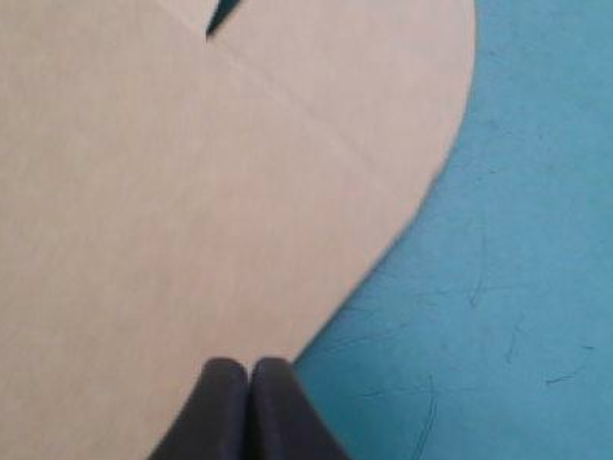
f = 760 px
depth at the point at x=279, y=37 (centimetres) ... 28.6
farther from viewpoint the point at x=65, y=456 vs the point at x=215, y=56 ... point at x=215, y=56
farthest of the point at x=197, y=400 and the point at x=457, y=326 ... point at x=457, y=326
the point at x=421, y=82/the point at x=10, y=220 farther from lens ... point at x=421, y=82
